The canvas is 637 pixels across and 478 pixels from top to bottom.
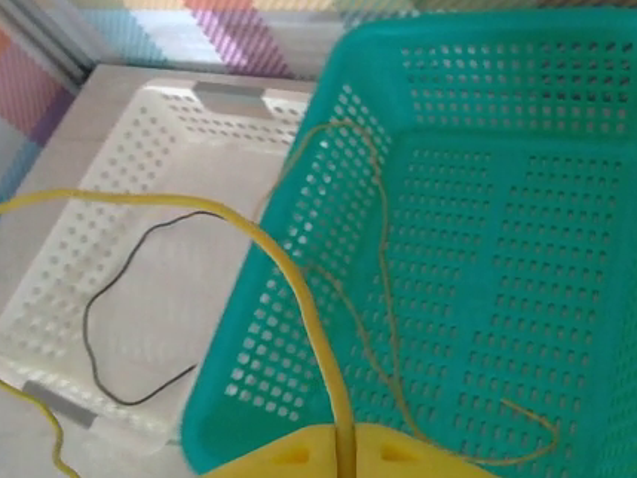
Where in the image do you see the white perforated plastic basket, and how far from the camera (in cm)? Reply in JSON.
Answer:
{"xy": [61, 285], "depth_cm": 52.7}

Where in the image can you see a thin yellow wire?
[135,196]

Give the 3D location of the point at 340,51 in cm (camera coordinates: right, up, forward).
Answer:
(1.8, 14.6, 45.2)

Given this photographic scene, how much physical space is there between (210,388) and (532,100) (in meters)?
0.317

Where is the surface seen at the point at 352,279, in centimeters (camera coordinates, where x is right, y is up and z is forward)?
(2.7, -3.2, 46.3)

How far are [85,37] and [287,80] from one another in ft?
0.950

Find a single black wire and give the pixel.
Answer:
[85, 327]

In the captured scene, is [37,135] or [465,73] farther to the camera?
[37,135]

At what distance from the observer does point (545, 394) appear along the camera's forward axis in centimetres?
38.1

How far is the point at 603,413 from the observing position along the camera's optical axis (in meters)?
0.354

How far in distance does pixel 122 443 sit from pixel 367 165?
10.91 inches

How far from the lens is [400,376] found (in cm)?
42.1

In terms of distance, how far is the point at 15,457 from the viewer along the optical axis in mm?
524

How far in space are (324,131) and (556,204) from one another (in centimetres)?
18.3

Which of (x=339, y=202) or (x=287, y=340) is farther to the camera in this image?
(x=339, y=202)

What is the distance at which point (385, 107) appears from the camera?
0.487 m

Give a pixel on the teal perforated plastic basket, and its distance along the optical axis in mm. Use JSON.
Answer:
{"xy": [536, 24], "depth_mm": 390}

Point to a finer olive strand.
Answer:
(386, 272)

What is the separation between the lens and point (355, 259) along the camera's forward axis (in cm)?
46.9

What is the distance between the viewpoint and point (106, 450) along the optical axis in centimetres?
49.2

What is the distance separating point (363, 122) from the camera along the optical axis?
0.474 metres

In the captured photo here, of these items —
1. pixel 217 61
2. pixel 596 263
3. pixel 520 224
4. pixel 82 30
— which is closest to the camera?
pixel 596 263
